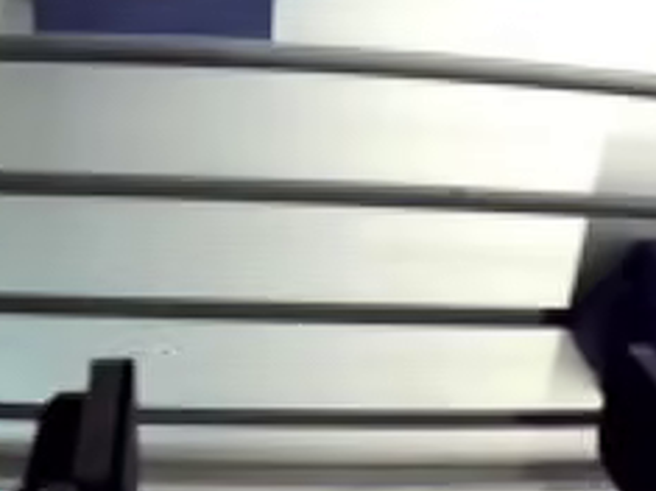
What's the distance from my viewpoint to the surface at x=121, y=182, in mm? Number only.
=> 378
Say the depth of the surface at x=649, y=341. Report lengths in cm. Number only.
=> 39.8
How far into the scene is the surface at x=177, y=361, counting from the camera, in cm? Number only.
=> 40.9
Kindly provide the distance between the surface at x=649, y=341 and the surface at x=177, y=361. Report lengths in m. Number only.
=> 0.182
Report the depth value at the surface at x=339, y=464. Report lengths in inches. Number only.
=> 17.5
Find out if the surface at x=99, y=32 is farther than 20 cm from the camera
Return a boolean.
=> true
